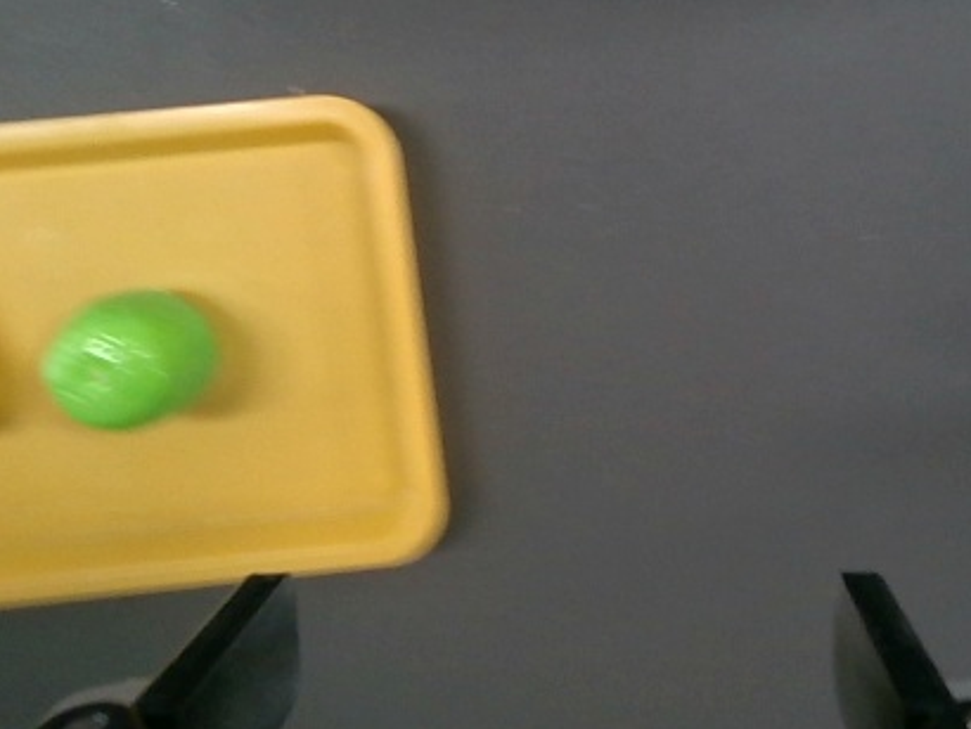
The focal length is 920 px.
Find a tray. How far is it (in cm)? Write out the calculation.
Location: (261, 209)
Opposite edges: (106, 116), (151, 588)
Apparent size = sqrt((151 - 106)^2 + (588 - 116)^2) = 474 px
True size ≈ 26.3 cm
Distance = focal length * true size / apparent size = 920 * 26.3 / 474 = 51.0 cm
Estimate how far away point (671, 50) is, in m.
0.508
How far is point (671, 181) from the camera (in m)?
0.519
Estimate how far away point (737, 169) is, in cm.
52.0
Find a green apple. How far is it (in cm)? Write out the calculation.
Location: (136, 356)
Opposite edges: (106, 300), (154, 421)
Apparent size = sqrt((154 - 106)^2 + (421 - 300)^2) = 130 px
True size ≈ 6.6 cm
Distance = focal length * true size / apparent size = 920 * 6.6 / 130 = 46.7 cm
